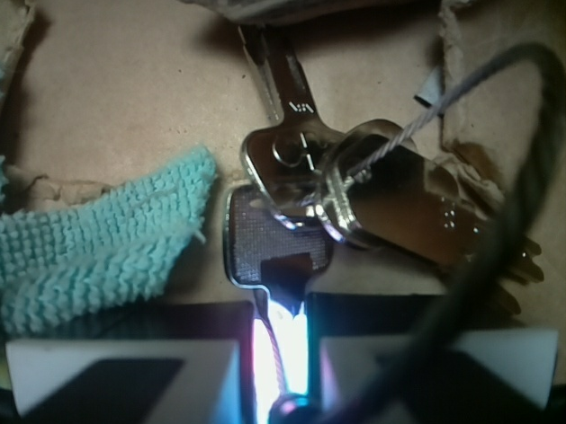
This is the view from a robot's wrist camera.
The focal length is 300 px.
Q1. Give an estimate of the distance between point (230, 108) and point (229, 283). In mm, please. Digits only.
A1. 39

Q2. Give the depth of point (552, 282) relative to the camera. In mm, please. Digits only.
A2. 66

Q3. In this picture, how far from the camera is point (229, 283)? In mm, please. Digits only.
A3. 61

Q4. What is the Euclidean distance between point (233, 285) and point (305, 48)? In mm, please. Digits only.
A4. 56

Q5. How far is point (230, 108) from where the picture was taken? In mm, please. Digits only.
A5. 66

Q6. Next, the distance between point (117, 61) and point (552, 282). In mm, please. Digits only.
A6. 114

Q7. Give me the range from the camera to point (233, 285). In mm, please. Digits only.
A7. 61

